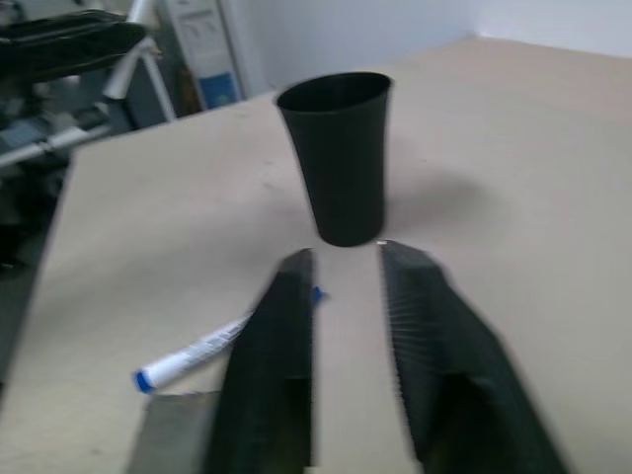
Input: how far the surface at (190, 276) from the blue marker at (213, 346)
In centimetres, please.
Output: About 8.8 centimetres, straight-line.
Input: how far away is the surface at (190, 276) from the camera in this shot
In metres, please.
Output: Close to 0.321 metres.
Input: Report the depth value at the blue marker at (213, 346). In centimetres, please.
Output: It's 25.0 centimetres away.
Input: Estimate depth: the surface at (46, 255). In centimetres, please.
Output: The camera is 41.0 centimetres from the surface at (46, 255).
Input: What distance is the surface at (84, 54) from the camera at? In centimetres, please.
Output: I'd say 23.0 centimetres.
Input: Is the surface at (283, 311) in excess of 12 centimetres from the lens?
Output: No
